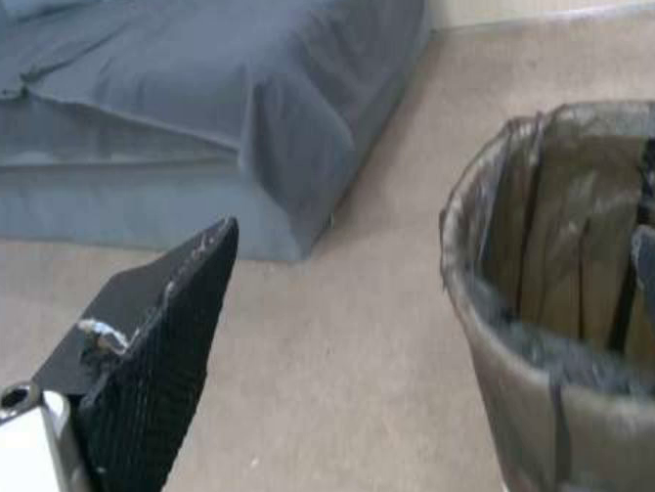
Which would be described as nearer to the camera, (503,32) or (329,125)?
(329,125)

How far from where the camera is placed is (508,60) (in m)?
1.098

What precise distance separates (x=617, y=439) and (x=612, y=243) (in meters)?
0.258

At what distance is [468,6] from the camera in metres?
1.277

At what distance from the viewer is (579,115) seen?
394 millimetres

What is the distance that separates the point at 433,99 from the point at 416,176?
24.4 cm

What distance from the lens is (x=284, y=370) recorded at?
0.721 metres

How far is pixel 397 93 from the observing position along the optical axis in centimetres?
113.4

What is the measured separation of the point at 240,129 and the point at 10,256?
0.867 m

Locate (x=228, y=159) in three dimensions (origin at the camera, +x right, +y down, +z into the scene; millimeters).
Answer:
(-160, -106, 803)

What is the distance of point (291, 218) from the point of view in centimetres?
81.7

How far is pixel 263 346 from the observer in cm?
76.6

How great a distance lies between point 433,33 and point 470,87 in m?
0.322

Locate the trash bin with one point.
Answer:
[635, 316]

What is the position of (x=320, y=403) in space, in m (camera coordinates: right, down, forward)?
(-0.009, 0.161, 0.658)

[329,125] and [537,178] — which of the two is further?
[329,125]

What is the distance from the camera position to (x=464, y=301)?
310mm

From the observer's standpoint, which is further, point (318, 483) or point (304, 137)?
point (304, 137)
